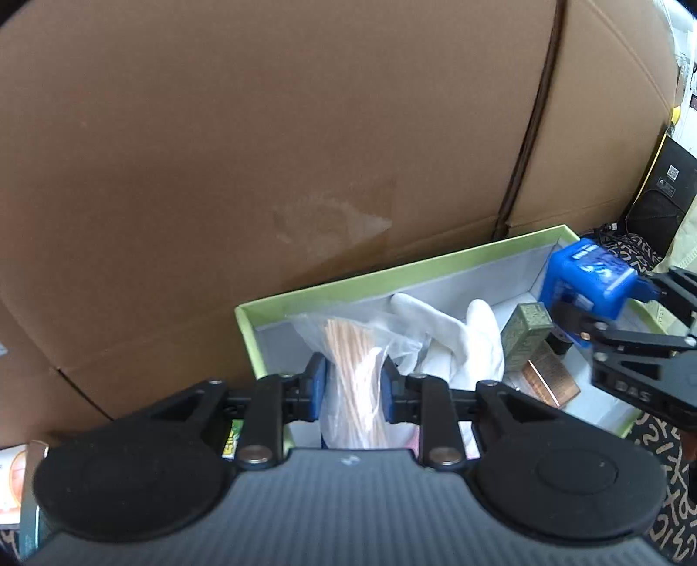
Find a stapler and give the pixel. I can't tell, because I don't see any stapler.
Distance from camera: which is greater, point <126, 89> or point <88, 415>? Point <88, 415>, I'd say.
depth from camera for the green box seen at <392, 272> Close to 7.3 inches.
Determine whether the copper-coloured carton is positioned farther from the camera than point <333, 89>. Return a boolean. True
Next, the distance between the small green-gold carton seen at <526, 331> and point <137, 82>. Best guess: 8.9 inches.
